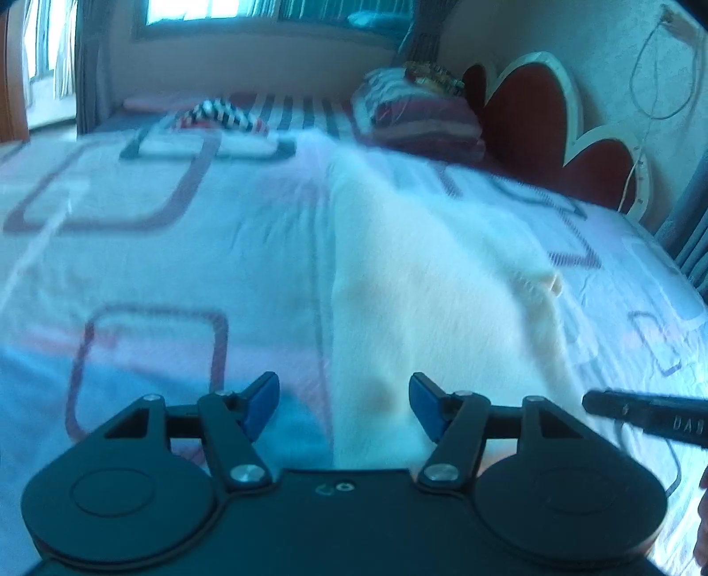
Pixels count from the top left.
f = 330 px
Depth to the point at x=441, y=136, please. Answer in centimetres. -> about 118.4 cm
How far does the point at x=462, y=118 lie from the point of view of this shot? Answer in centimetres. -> about 115.4 cm
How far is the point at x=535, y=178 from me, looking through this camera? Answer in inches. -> about 44.4 in
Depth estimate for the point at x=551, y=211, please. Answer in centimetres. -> about 47.0 cm
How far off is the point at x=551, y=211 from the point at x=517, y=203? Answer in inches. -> about 3.4 in
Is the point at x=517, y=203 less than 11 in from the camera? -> no
